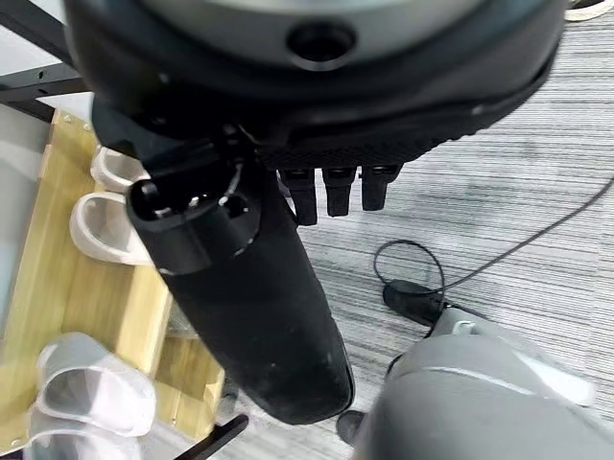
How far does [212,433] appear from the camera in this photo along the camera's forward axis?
575 mm

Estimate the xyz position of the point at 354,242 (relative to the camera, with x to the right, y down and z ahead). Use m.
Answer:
(0.101, 0.010, 0.621)

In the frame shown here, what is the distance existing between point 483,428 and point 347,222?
1.797 ft

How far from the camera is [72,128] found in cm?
46.1

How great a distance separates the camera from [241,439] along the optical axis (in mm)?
646

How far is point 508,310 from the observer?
51.9 cm

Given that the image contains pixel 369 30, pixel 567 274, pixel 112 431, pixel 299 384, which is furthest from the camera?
pixel 567 274

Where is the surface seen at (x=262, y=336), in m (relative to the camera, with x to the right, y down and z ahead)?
(-0.012, 0.026, 0.076)

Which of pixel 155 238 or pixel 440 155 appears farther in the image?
pixel 440 155

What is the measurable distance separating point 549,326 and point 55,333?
0.838 meters

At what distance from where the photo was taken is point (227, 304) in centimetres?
7.0

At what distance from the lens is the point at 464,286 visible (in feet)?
1.789

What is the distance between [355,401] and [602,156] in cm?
63.5

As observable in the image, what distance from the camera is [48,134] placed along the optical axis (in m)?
0.449

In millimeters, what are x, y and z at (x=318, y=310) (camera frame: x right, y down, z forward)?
(3, 22, 85)

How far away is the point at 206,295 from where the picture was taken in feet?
0.224

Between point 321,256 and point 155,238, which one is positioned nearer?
point 155,238

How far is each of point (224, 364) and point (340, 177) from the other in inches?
3.05

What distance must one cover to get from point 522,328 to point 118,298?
26.61 inches

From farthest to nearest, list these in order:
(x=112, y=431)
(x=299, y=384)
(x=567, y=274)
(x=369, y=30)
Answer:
(x=567, y=274), (x=112, y=431), (x=299, y=384), (x=369, y=30)

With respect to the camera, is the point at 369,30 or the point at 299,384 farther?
the point at 299,384

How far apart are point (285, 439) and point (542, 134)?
794mm

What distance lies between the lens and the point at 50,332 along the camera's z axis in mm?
466
